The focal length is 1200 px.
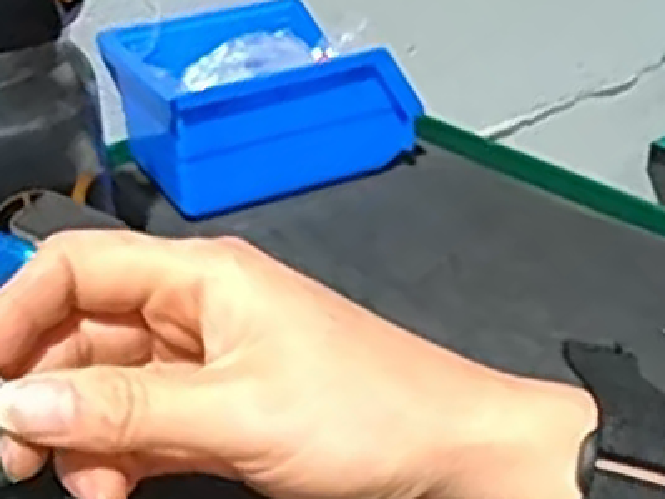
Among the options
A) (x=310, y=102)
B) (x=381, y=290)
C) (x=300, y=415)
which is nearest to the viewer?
(x=300, y=415)

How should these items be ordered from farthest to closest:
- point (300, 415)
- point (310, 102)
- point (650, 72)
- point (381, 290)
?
1. point (650, 72)
2. point (310, 102)
3. point (381, 290)
4. point (300, 415)

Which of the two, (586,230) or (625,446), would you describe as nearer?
(625,446)

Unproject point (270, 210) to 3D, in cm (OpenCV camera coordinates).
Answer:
(-3.2, -2.0, 60.6)

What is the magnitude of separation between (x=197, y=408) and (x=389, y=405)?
46mm

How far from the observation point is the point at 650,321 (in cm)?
49.9

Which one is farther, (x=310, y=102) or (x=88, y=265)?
(x=310, y=102)

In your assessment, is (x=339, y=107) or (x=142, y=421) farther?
(x=339, y=107)

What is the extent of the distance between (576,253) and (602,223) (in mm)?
30

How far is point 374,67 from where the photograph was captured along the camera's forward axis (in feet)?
1.967

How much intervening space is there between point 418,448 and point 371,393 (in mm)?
17

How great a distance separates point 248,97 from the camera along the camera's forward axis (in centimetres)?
58.0

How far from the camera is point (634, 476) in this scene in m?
0.295

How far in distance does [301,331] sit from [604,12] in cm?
69.9

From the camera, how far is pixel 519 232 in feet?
1.882

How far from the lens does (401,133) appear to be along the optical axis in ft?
2.054

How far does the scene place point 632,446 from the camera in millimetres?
295

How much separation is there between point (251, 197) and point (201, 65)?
0.076 meters

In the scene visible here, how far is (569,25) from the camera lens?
90.6 cm

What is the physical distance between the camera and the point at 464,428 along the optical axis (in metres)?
0.292

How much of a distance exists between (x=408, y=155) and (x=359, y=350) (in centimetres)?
36.5

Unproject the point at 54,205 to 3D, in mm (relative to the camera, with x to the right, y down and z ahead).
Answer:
(-94, -15, 402)

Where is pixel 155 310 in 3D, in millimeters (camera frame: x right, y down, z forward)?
(-46, 16, 310)
